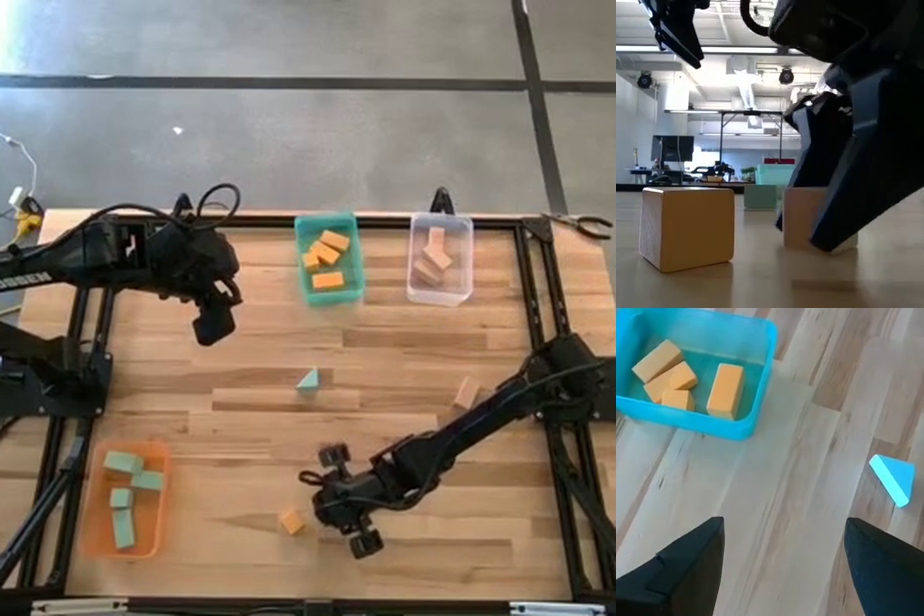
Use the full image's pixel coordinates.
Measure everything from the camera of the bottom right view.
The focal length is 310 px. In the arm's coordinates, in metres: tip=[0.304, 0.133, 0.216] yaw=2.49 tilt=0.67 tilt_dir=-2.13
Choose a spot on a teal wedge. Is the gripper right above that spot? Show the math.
Teal wedge: pixel (894, 480)
Spot straight below the gripper: (790, 565)
Offset right in the image ≈ 0.109 m
Offset up in the image ≈ 0.080 m
Image right, in the arm's axes = (cos(yaw), sin(yaw)) = (cos(2.49), sin(2.49)) = (-0.795, 0.606)
Image up, in the arm's axes = (-sin(yaw), cos(yaw)) = (-0.606, -0.795)
Move = offset right * image right + offset up * image up = 0.109 * (-0.795, 0.606) + 0.080 * (-0.606, -0.795) = (-0.135, 0.002) m
Goal = tip + move = (0.304, 0.133) + (-0.135, 0.002) = (0.169, 0.135) m
Length of the move = sqrt((-0.135)^2 + 0.002^2) = 0.135 m
Lined up (within 0.02 m)? 0.135 >= 0.02, so no
